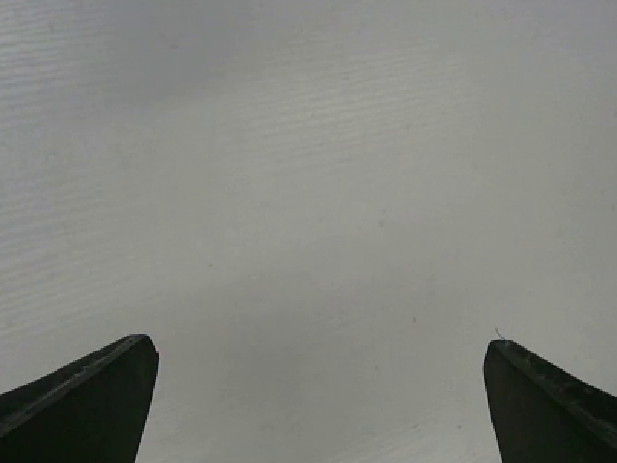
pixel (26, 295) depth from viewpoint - 30 centimeters
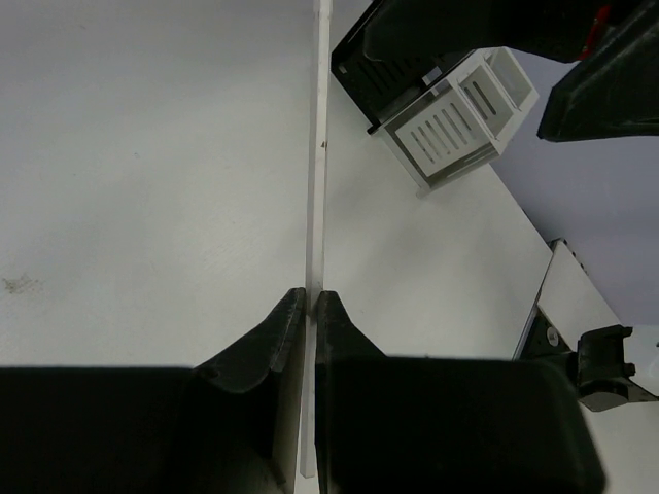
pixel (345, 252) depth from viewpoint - 45 centimeters
